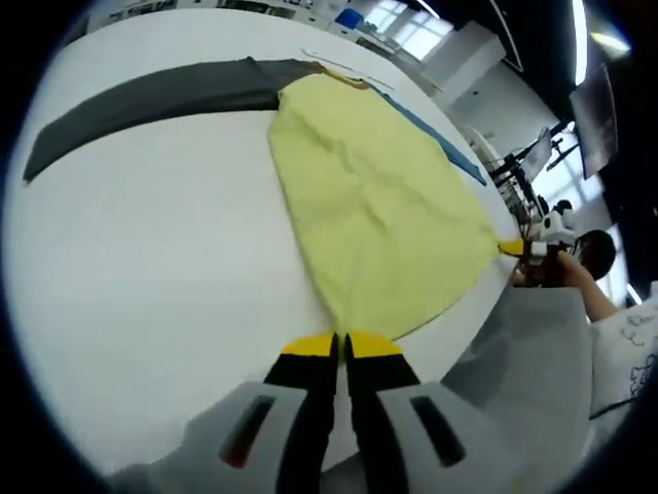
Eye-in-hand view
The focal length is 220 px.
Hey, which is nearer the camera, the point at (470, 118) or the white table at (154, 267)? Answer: white table at (154, 267)
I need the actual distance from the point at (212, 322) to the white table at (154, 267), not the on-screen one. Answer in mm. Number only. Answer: 47
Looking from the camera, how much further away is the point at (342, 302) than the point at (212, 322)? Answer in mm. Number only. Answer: 43
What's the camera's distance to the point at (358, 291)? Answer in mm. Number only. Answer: 149
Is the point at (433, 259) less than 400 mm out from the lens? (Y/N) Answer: Y
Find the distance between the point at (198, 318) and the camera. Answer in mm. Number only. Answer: 93
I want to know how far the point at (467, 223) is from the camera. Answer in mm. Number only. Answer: 303
